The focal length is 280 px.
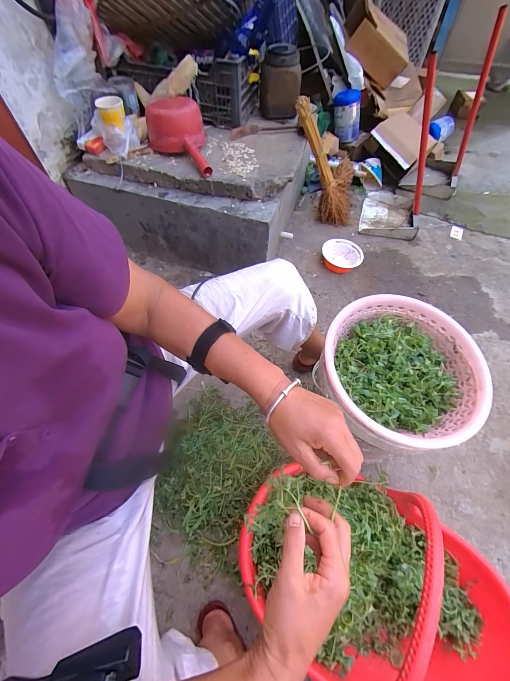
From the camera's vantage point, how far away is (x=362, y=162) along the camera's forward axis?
1371 millimetres

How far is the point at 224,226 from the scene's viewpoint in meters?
0.907

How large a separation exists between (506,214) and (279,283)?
1.431 metres

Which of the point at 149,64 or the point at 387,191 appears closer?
the point at 149,64

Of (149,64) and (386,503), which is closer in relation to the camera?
(386,503)

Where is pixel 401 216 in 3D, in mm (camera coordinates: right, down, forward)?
(690, -581, 1322)

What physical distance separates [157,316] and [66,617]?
0.339 meters

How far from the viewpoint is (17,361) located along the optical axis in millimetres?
202

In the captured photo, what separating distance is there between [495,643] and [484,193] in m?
1.684

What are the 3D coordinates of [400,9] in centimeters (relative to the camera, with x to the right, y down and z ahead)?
(80.1, -182.0, 155.2)

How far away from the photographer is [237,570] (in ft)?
2.164

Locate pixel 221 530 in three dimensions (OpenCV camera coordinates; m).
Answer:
(-0.082, 0.469, 0.698)

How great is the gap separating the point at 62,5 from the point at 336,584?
128.0cm

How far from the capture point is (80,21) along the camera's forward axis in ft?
2.432

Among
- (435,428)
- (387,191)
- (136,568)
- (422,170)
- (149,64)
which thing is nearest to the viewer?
(136,568)

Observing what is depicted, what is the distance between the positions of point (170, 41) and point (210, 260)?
27.59 inches

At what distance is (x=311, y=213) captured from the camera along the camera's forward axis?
1365mm

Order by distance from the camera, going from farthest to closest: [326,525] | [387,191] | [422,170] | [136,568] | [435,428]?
[387,191] > [422,170] > [435,428] > [136,568] > [326,525]

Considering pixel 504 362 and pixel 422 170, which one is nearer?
pixel 504 362

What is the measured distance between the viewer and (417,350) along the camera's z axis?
0.617 m

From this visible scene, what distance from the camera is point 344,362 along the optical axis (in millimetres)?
620

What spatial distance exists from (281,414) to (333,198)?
1.198m

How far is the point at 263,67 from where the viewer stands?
36.33 inches
